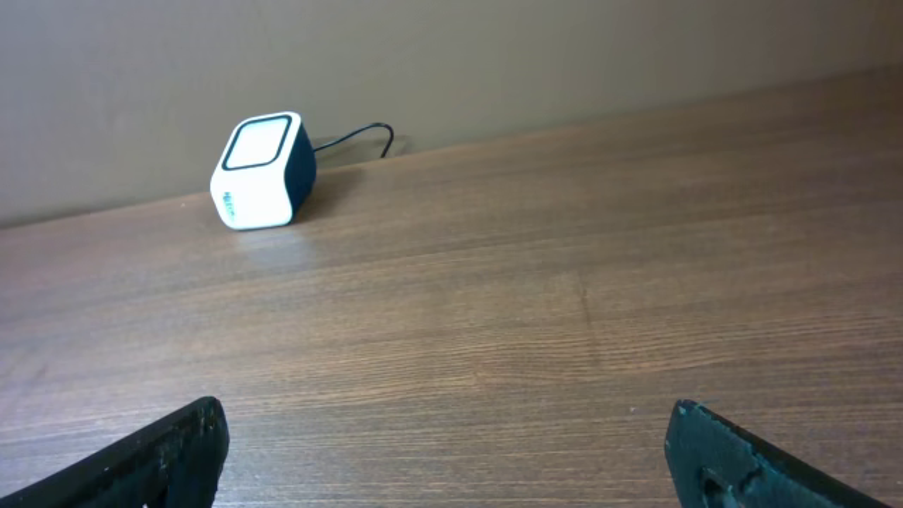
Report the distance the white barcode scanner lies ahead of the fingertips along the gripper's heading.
around 39.3 cm
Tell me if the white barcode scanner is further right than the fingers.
no
